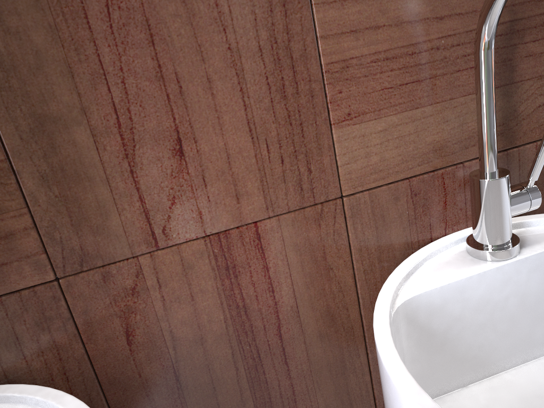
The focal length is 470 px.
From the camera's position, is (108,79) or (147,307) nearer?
(108,79)

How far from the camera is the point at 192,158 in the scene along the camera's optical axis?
0.48 m

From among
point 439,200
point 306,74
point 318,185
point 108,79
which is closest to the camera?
point 108,79

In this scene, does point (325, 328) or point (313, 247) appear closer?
point (313, 247)

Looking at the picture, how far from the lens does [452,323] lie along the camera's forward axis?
523 millimetres

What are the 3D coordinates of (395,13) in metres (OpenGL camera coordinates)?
(0.13, 0.20, -0.49)

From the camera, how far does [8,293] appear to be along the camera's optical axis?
1.56ft

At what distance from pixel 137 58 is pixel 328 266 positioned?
1.01 ft

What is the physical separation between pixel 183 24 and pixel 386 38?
211 mm

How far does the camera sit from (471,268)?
52 cm

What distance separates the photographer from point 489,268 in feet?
1.70

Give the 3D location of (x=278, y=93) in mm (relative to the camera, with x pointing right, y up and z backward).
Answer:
(7, 113, -484)

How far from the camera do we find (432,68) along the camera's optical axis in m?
0.52

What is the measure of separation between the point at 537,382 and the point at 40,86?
610 millimetres

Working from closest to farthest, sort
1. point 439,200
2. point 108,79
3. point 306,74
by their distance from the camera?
1. point 108,79
2. point 306,74
3. point 439,200

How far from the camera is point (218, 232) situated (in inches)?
20.2

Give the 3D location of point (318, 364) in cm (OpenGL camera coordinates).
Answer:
(6, -20, -59)

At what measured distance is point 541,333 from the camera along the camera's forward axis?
0.56m

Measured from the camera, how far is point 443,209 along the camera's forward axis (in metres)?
0.57

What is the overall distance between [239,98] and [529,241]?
0.37 meters

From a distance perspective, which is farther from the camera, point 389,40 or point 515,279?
point 515,279

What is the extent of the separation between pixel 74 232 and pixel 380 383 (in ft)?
1.41

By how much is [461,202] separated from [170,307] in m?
0.37
